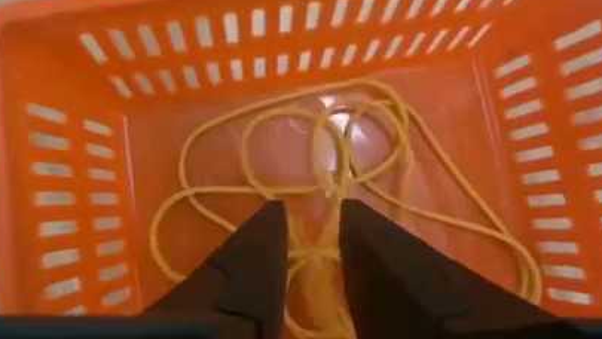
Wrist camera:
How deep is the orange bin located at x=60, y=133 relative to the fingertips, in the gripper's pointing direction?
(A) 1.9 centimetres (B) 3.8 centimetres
(A)
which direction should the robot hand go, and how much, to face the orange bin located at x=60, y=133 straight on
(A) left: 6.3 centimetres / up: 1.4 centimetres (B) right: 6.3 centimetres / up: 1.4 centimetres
(A)
